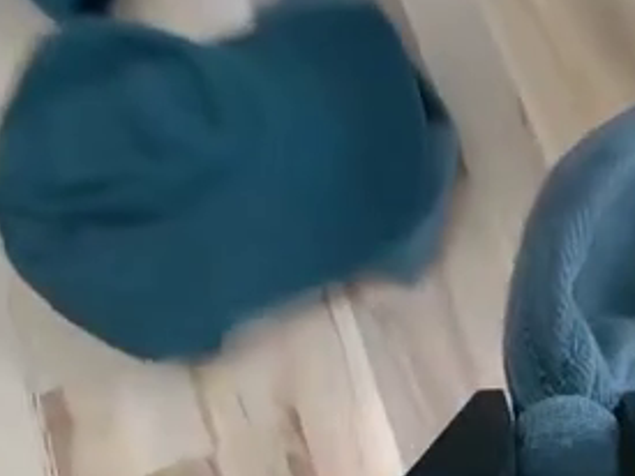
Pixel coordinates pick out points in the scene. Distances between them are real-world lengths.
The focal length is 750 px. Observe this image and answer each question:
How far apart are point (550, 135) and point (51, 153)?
25.9 centimetres

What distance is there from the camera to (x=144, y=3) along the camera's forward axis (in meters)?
0.515

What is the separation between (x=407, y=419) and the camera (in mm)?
392

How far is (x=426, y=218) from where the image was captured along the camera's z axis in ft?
1.298

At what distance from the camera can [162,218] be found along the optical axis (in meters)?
0.384

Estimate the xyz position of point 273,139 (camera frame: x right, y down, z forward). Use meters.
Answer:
(-0.019, -0.048, 0.389)

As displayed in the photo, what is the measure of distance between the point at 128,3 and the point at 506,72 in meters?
0.243

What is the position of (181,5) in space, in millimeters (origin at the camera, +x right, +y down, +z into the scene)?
(-80, -143, 508)

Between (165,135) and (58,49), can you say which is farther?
(58,49)

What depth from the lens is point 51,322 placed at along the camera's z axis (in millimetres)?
463

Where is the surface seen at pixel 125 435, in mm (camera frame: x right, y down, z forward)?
(-100, 107, 431)

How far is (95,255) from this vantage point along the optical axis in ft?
1.290

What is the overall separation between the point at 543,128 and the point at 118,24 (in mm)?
231

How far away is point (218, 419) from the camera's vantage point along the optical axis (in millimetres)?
420

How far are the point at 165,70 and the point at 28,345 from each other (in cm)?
17.6

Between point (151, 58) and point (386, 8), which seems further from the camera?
point (386, 8)

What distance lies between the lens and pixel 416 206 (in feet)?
1.288

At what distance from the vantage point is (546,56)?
17.04 inches

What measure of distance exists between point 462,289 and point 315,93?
0.129 meters

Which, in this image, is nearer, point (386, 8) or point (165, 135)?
point (165, 135)

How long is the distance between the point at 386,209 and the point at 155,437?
0.176 metres
